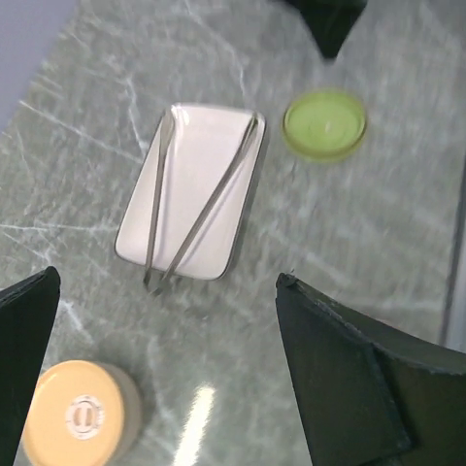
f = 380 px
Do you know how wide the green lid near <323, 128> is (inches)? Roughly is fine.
4
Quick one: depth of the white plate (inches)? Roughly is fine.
21
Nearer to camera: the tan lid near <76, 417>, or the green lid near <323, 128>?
tan lid
